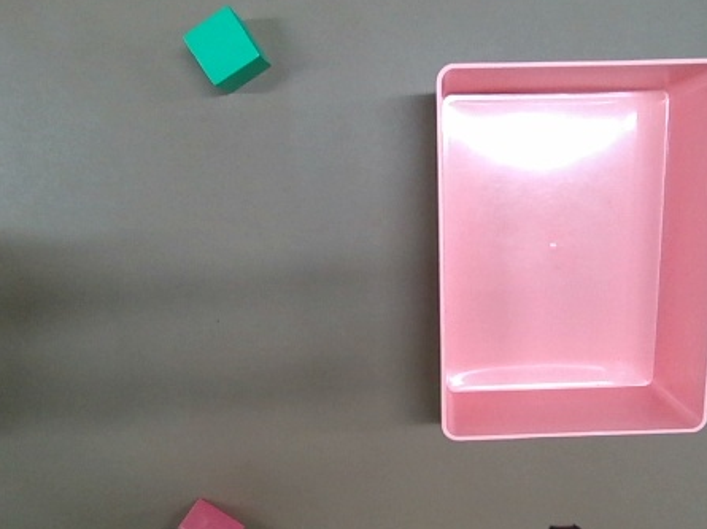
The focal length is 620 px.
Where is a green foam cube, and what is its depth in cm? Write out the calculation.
Position in the image: (223, 46)
Edge pixels: (202, 66), (250, 35)
Apparent size = sqrt((250 - 202)^2 + (66 - 35)^2) = 57 px
True size: about 5.0 cm
Depth = focal length * true size / apparent size = 620 * 5.0 / 57 = 54.4 cm
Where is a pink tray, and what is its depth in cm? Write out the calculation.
Position in the image: (583, 170)
Edge pixels: (585, 62), (589, 432)
Apparent size = sqrt((589 - 585)^2 + (432 - 62)^2) = 370 px
True size: about 32.6 cm
Depth = focal length * true size / apparent size = 620 * 32.6 / 370 = 54.6 cm
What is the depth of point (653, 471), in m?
0.676
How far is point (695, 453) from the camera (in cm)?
67.2
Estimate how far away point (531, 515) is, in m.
0.686
